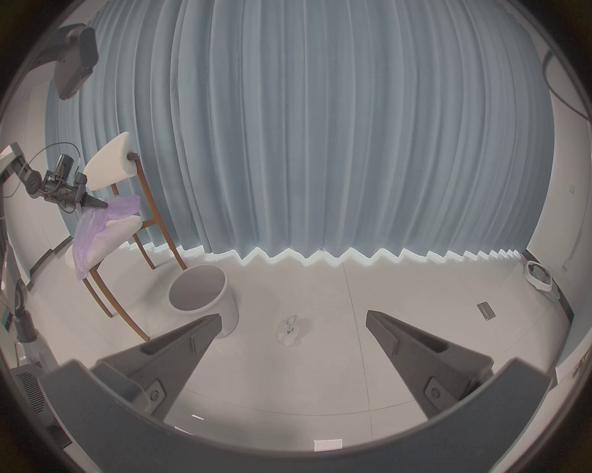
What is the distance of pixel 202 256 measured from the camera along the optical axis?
3.254 feet

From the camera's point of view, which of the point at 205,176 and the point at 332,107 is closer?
the point at 332,107

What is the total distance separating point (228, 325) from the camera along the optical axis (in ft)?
1.761

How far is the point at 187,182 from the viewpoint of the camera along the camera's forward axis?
70.1cm

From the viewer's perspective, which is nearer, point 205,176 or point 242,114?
point 242,114

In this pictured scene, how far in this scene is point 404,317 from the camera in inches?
22.75

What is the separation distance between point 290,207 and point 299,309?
1.679 ft

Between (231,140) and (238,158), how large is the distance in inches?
3.70

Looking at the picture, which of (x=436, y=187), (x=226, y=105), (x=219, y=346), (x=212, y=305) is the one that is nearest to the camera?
(x=212, y=305)

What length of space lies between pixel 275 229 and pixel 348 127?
610 mm

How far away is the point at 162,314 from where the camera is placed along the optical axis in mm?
591

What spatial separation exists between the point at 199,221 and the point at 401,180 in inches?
43.47

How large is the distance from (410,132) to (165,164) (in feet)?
4.120

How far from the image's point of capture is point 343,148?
0.618m

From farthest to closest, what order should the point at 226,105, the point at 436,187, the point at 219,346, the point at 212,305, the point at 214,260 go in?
the point at 214,260 → the point at 436,187 → the point at 226,105 → the point at 219,346 → the point at 212,305

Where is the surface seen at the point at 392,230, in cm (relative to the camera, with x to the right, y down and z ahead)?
(57.2, -4.3, 85.1)

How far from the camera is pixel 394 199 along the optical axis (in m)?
0.729

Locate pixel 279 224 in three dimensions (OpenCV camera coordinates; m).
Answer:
(-0.090, -0.071, 0.883)

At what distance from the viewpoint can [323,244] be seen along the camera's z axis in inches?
37.21

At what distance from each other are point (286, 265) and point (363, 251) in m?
0.467

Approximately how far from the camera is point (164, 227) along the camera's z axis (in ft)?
2.097

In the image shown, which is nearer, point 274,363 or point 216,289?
point 274,363

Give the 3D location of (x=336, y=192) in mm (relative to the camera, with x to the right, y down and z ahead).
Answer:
(196, -218, 736)
